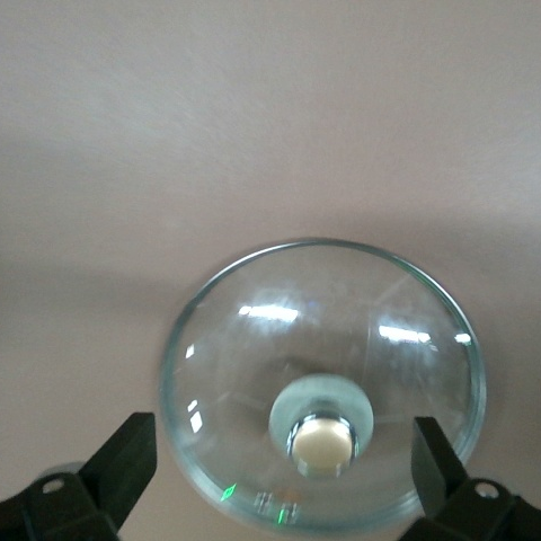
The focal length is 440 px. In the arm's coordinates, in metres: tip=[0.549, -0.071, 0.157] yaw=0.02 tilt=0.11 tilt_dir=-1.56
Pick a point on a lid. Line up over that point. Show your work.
Lid: at (319, 326)
Going straight down, the gripper lands at: (298, 320)
Gap right in the picture ≈ 0.015 m
Gap up in the picture ≈ -0.005 m
Picture right, in the arm's axes = (cos(yaw), sin(yaw)) = (cos(0.02), sin(0.02)) = (1.000, 0.020)
Picture up, in the arm's axes = (-sin(yaw), cos(yaw)) = (-0.020, 1.000)
Move = gap right * picture right + gap up * picture up = 0.015 * (1.000, 0.020) + (-0.005) * (-0.020, 1.000) = (0.015, -0.005) m
Goal = tip + move = (0.549, -0.071) + (0.015, -0.005) = (0.564, -0.076) m
Distance to move = sqrt(0.015^2 + (-0.005)^2) = 0.016 m
Lined up before the move (within 0.02 m)? 0.016 < 0.02, so yes
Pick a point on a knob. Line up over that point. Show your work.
Knob: at (321, 442)
Going straight down, the gripper lands at: (298, 320)
Gap right in the picture ≈ 0.015 m
Gap up in the picture ≈ -0.064 m
Picture right, in the arm's axes = (cos(yaw), sin(yaw)) = (cos(0.02), sin(0.02)) = (1.000, 0.020)
Picture up, in the arm's axes = (-sin(yaw), cos(yaw)) = (-0.020, 1.000)
Move = gap right * picture right + gap up * picture up = 0.015 * (1.000, 0.020) + (-0.064) * (-0.020, 1.000) = (0.016, -0.064) m
Goal = tip + move = (0.549, -0.071) + (0.016, -0.064) = (0.565, -0.135) m
Distance to move = sqrt(0.016^2 + (-0.064)^2) = 0.066 m
Lined up before the move (within 0.02 m)? 0.066 >= 0.02, so no
